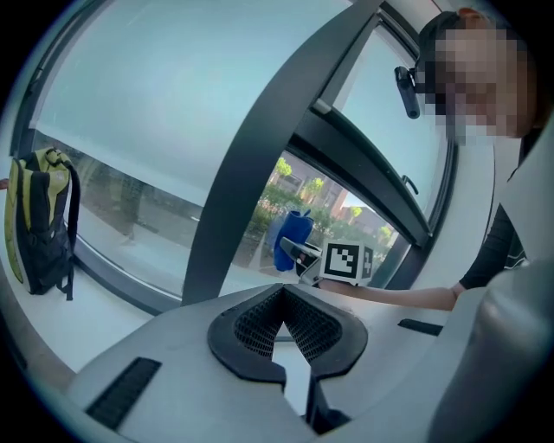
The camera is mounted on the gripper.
The spot at pixel (220,216) — depth, in centimeters?

That's 19.3 centimetres.

Of the spot at pixel (170,139) and the spot at pixel (386,153), which one is farther from the camera?

The spot at pixel (386,153) is farther.

Check which of the spot at pixel (401,212) and the spot at pixel (344,144) is farther from the camera.

That would be the spot at pixel (401,212).

Could you estimate how far the spot at pixel (336,288) is from the camera, in centimeters?

The camera is 20.7 centimetres from the spot at pixel (336,288).

Estimate the camera's range to the spot at pixel (353,183). Measure in centimeters.

Roughly 34.0 centimetres.

how far apart the spot at pixel (336,288) and the spot at pixel (386,153)
Measure in centimeters.

I get 46.1 centimetres.

what is distance between the spot at pixel (170,139) and the spot at pixel (401,212)
Measure in centimeters.

74.1 centimetres

Now find how far the spot at pixel (344,144) is from the spot at pixel (353,183). Measure in centimeters.

approx 12.2 centimetres

